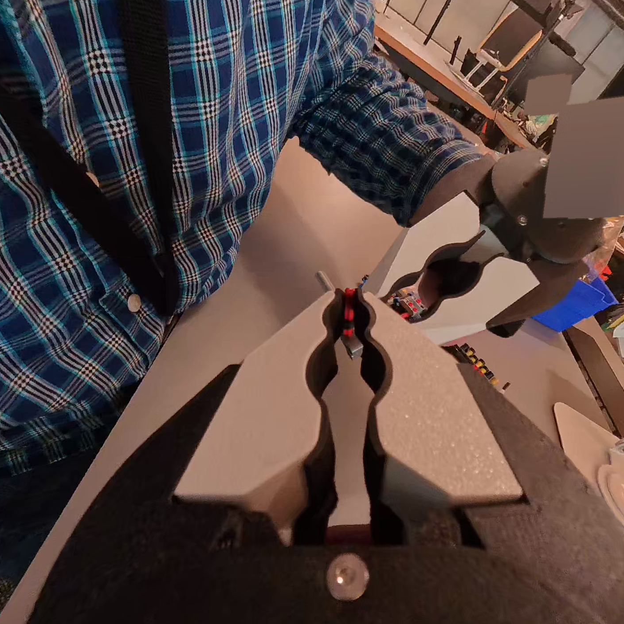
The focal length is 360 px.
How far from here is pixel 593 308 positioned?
0.546m

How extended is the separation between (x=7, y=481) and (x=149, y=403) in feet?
0.416

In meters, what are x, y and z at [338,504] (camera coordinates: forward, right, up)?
(0.246, 0.021, -0.138)

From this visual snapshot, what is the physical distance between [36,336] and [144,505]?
0.476ft

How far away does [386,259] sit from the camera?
18.5 cm

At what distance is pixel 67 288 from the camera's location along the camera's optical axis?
17.6 cm

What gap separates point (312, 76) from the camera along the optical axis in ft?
0.985

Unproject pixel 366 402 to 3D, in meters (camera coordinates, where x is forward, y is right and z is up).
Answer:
(0.320, 0.053, -0.085)

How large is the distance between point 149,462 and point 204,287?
0.215 meters

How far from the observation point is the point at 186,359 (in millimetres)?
278

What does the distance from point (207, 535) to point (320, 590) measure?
0.070ft

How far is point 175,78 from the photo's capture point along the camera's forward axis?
167 millimetres

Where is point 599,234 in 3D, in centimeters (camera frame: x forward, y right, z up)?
(18.5, 16.2, 4.3)

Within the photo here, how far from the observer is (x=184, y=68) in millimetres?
166

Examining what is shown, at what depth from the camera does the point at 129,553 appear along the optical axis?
0.186 feet

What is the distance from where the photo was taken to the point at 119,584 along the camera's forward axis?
5.3cm

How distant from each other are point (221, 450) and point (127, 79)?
15.1cm
